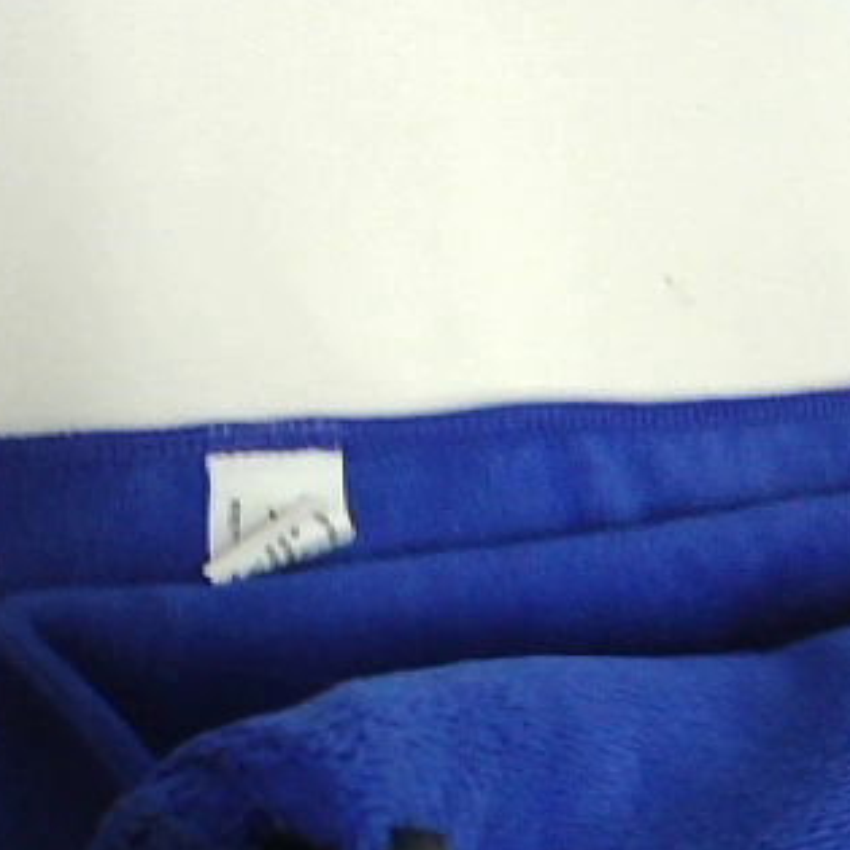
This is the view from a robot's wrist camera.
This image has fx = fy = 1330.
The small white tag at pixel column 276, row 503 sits 22.8 centimetres from the camera.
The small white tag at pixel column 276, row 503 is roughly 2.5 centimetres across.
